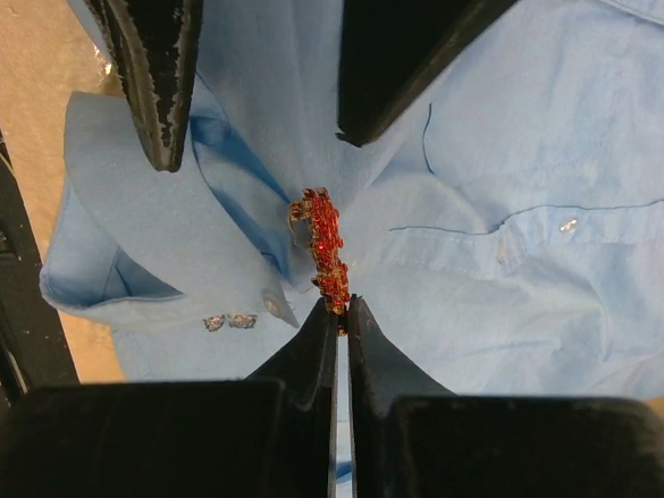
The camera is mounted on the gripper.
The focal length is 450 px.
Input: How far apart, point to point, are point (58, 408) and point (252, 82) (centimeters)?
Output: roughly 12.1 cm
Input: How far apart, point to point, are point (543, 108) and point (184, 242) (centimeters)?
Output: roughly 20.7 cm
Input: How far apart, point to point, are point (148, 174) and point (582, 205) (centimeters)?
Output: roughly 26.3 cm
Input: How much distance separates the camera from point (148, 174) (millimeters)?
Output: roughly 144 mm
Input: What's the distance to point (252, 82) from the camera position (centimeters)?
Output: roughly 13.6 cm
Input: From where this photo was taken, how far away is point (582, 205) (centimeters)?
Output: roughly 28.5 cm
